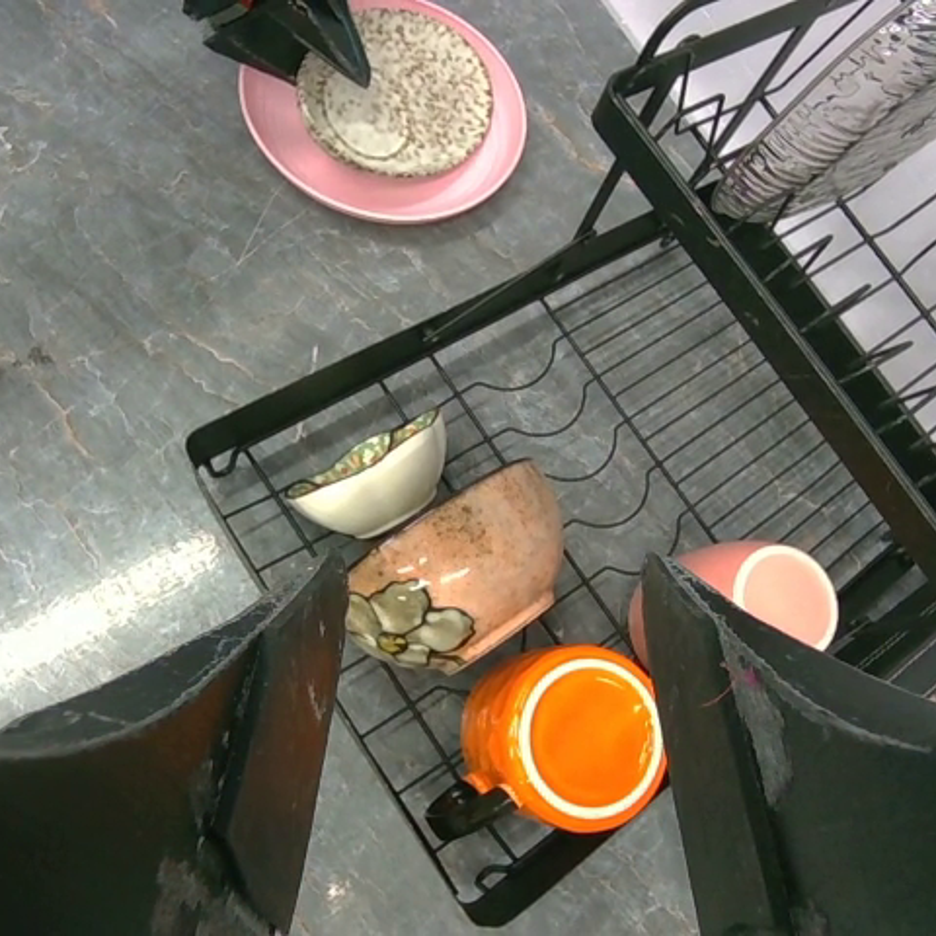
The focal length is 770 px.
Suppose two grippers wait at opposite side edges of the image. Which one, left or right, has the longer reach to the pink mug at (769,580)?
left
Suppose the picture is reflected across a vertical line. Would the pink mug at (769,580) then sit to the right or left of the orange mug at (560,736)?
left
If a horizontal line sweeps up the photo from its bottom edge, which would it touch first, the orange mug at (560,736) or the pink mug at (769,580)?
the orange mug
